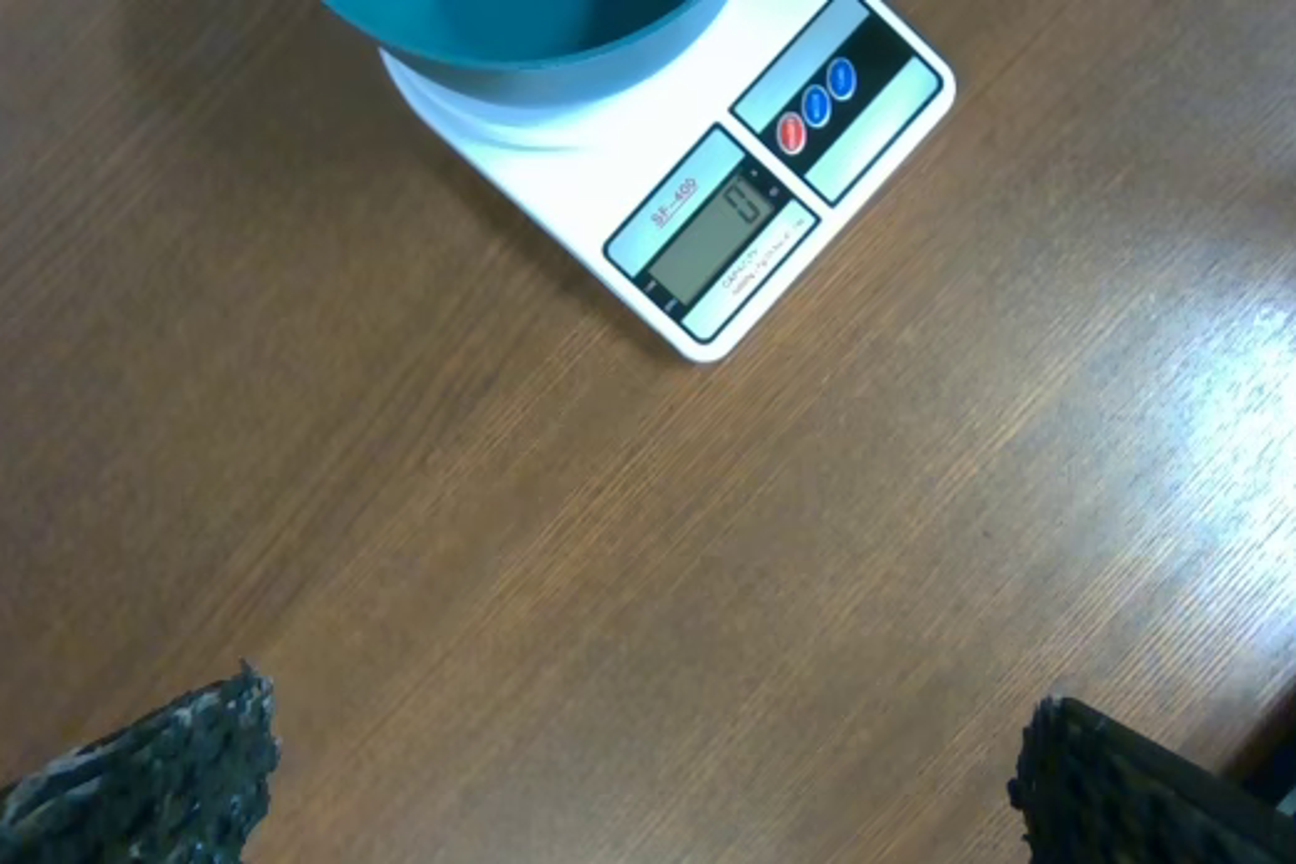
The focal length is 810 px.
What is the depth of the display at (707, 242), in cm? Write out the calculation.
Physical span ≈ 5.2 cm
Edge pixels: (665, 289), (756, 190)
Span in the image = √((756 − 665)² + (289 − 190)²) = 134 px
Depth = focal length × physical span ÷ span in the image = 810 × 5.2 ÷ 134 = 31.4 cm
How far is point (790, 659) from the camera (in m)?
0.318
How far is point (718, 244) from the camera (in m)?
0.310
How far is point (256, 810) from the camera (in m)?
0.093
